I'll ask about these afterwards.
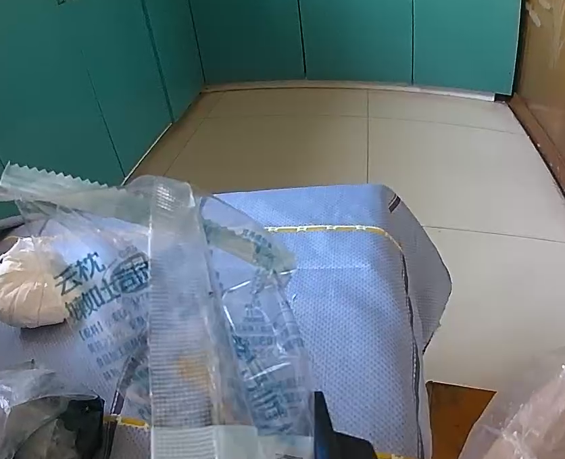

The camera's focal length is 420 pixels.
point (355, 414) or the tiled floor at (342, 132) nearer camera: Point (355, 414).
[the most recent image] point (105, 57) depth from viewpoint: 995mm.
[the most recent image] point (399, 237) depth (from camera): 310mm.
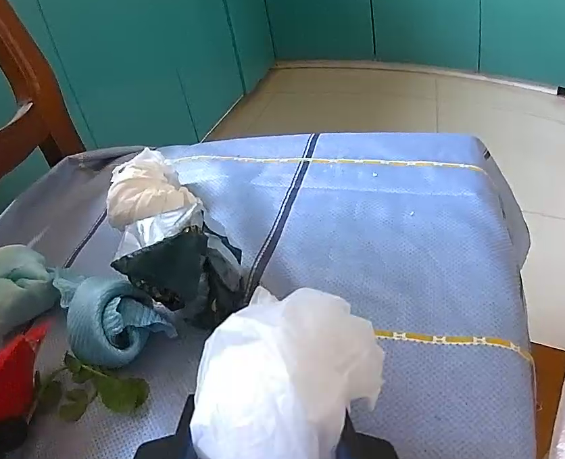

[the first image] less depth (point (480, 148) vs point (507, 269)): Point (507, 269).
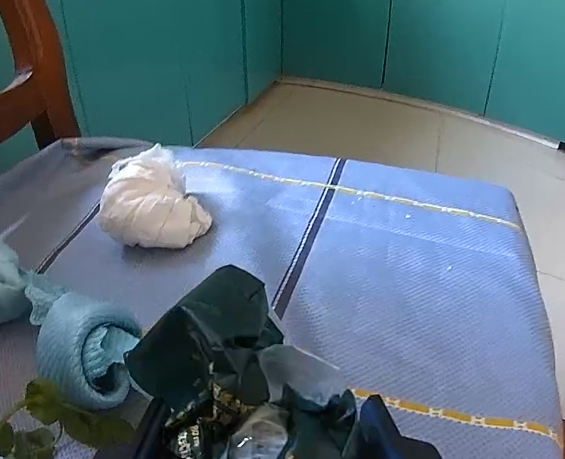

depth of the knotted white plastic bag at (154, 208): 234mm.
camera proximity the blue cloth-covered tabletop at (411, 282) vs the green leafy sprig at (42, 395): The green leafy sprig.
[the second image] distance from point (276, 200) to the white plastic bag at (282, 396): 226mm.
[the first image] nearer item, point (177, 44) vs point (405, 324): Point (405, 324).
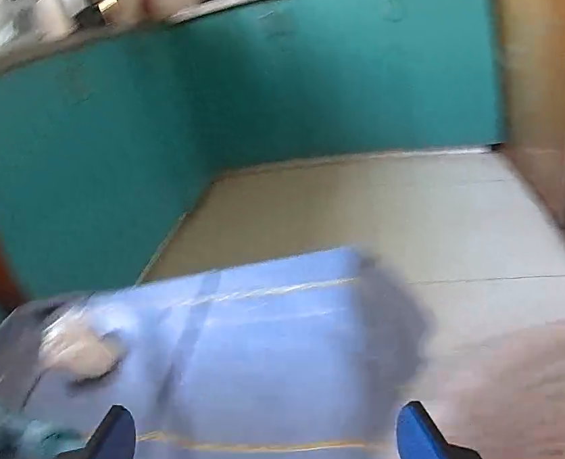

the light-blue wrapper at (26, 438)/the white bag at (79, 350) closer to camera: The light-blue wrapper.
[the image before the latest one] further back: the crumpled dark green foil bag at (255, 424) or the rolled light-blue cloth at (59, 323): The rolled light-blue cloth.
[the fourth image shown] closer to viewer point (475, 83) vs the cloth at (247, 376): The cloth at (247, 376).
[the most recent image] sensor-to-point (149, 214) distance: 1295mm.
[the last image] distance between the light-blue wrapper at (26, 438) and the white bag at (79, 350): 96mm.
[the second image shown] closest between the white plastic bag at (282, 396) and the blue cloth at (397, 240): The white plastic bag.
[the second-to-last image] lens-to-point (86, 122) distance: 736mm.
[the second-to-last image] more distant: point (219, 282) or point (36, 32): Point (36, 32).
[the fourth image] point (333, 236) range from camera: 1272mm.
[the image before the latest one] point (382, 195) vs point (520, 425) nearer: Point (520, 425).
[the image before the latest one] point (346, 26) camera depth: 1480mm.
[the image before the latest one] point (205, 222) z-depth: 254mm.
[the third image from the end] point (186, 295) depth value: 189mm.
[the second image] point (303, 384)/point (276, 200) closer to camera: Point (303, 384).
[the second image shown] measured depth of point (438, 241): 243mm.
